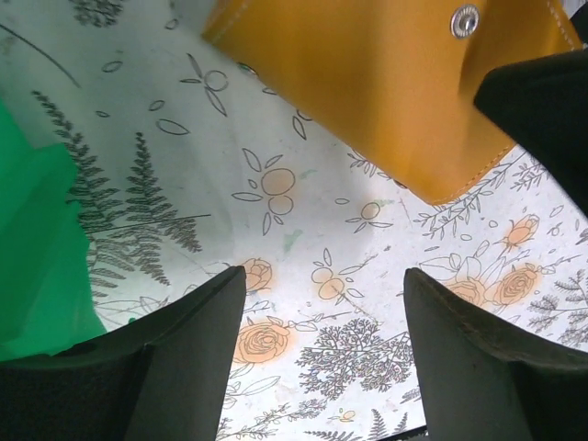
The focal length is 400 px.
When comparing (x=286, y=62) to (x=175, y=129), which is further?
(x=175, y=129)

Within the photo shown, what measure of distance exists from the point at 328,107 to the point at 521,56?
6.2cm

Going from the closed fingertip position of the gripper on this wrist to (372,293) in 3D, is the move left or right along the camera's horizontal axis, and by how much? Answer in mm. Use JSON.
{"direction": "right", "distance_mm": 27}

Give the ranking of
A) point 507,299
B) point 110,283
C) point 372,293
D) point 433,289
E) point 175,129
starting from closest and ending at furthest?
point 433,289, point 175,129, point 110,283, point 372,293, point 507,299

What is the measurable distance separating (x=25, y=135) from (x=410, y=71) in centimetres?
11.6

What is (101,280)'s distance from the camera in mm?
154

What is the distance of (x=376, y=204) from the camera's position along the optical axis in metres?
0.165

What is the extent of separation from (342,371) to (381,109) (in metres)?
0.148

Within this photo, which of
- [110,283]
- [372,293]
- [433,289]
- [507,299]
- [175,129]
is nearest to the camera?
[433,289]

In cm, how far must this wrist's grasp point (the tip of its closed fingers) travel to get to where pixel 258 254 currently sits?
3.1

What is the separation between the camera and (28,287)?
12.7 cm

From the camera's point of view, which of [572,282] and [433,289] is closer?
[433,289]

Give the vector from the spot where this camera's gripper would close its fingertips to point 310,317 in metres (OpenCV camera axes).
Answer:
(-0.004, 0.026, 0.039)

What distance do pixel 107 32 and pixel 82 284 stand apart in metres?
0.086

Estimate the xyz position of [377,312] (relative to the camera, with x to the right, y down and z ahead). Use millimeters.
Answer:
(43, 47, 197)

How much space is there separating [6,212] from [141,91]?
0.054 metres

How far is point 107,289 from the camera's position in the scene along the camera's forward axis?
156 millimetres

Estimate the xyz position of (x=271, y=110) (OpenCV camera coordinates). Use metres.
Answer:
(-0.007, -0.038, 0.137)

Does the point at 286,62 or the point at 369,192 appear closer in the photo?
the point at 286,62

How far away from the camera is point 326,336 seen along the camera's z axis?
0.197 metres

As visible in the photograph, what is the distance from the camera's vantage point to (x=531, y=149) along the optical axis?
10.5 cm

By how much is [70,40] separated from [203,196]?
59 millimetres

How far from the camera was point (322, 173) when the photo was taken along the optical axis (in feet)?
0.501

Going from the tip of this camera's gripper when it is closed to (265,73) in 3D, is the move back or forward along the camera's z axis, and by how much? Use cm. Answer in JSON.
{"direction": "back", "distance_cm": 3.0}

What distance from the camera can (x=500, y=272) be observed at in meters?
0.206

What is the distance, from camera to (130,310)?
163 millimetres

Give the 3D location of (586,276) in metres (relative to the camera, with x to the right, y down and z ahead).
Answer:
(0.182, 0.035, 0.227)
